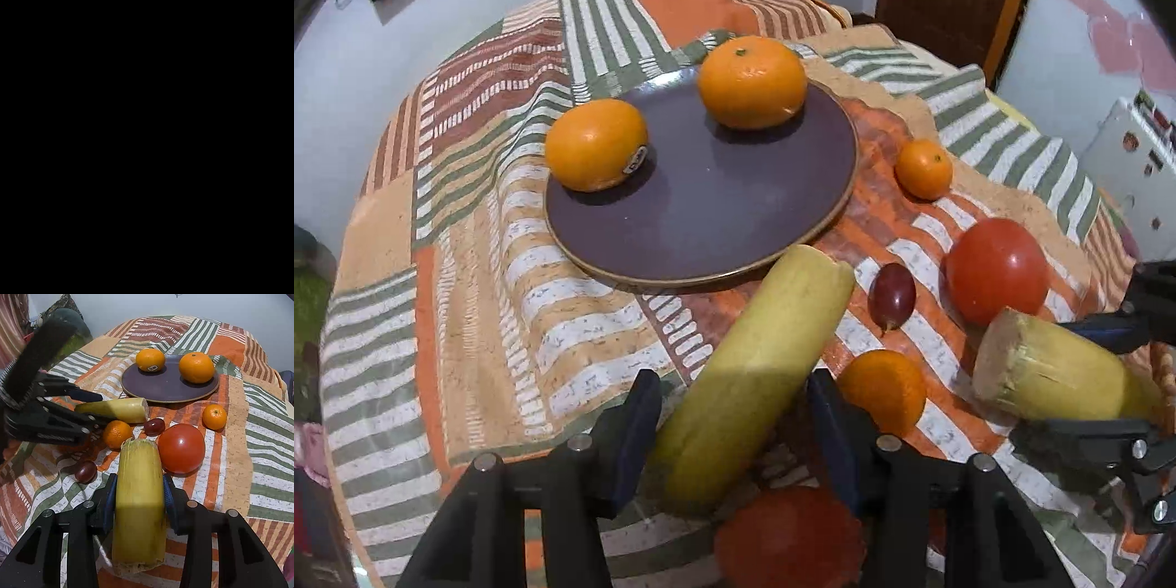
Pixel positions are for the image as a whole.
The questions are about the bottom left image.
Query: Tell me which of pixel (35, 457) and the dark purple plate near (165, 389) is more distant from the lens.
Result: The dark purple plate near (165, 389).
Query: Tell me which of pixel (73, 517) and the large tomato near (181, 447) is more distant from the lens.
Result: The large tomato near (181, 447).
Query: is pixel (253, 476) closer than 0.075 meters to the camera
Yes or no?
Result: No
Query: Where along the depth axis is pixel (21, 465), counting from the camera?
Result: It's 15.8 centimeters away.
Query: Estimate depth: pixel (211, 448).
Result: About 15.2 centimeters.
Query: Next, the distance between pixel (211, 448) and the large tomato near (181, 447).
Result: Close to 5.6 centimeters.
